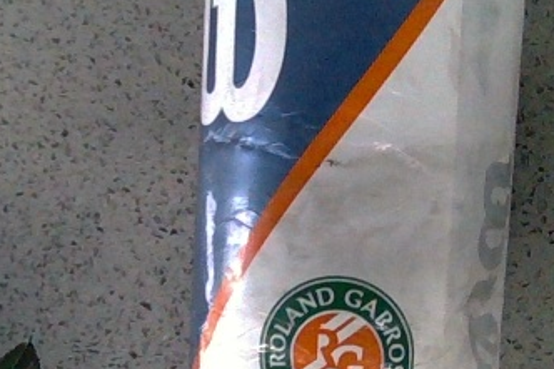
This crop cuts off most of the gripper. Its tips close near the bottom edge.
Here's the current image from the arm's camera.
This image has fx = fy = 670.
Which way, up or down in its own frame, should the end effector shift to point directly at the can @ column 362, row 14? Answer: Up.
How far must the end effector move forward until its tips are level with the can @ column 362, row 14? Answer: 47 mm.
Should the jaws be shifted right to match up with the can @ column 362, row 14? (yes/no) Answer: Yes.
